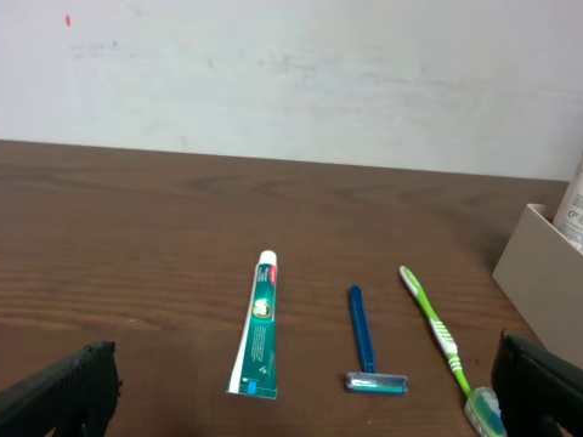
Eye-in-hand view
[request] In which direction and by how much should the end effector translate sideways to align with the green toothbrush, in metres? Answer in a sentence.
[reply] Relative to the jaws, the side-to-side position of the green toothbrush is 0.12 m to the right.
[request] Tell me how much farther the gripper must advance to line up with the green toothbrush. In metres, please. Answer in a sentence.
[reply] The axial distance from the jaws to the green toothbrush is 0.11 m.
[request] up or down, tool frame, gripper line to the green toothbrush, how far
In metres, please. Answer in a sentence.
[reply] According to the wrist camera, the green toothbrush sits relative to the claw's center line at 0.16 m down.
